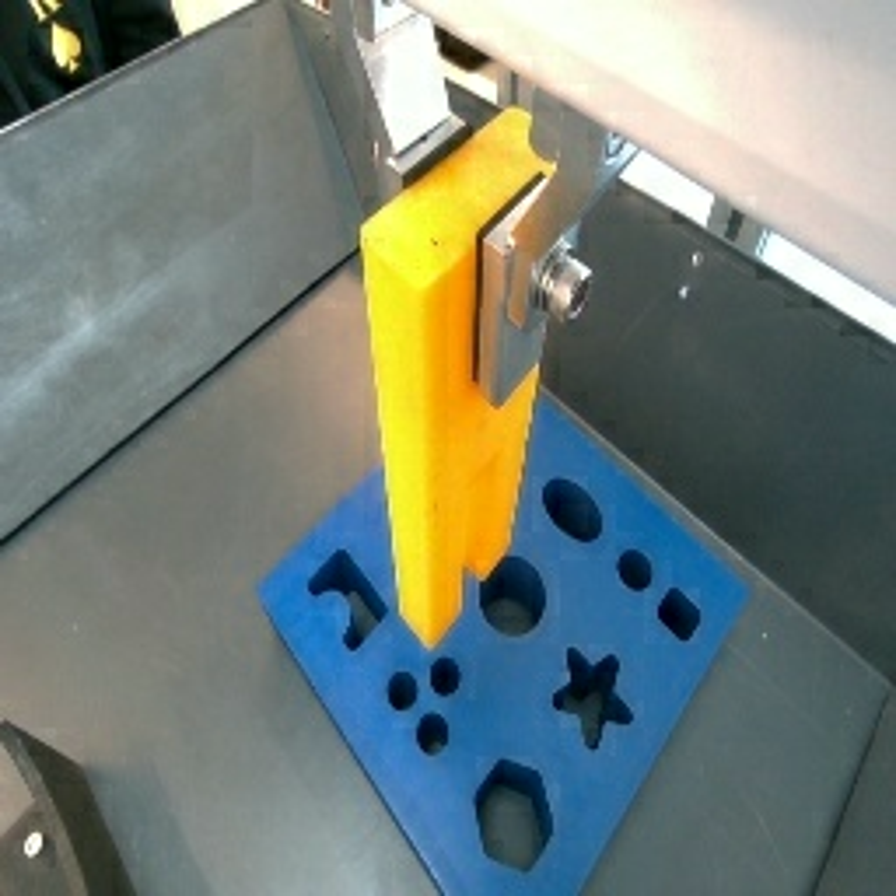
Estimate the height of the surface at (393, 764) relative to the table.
5.0 centimetres
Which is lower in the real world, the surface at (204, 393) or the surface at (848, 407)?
the surface at (204, 393)
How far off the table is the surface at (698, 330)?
9.8 centimetres
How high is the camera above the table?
37.4 centimetres
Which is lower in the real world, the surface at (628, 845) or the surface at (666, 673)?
the surface at (628, 845)
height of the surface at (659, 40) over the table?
34.3 centimetres
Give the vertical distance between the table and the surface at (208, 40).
14.7 centimetres
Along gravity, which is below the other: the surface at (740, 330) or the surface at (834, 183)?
the surface at (740, 330)
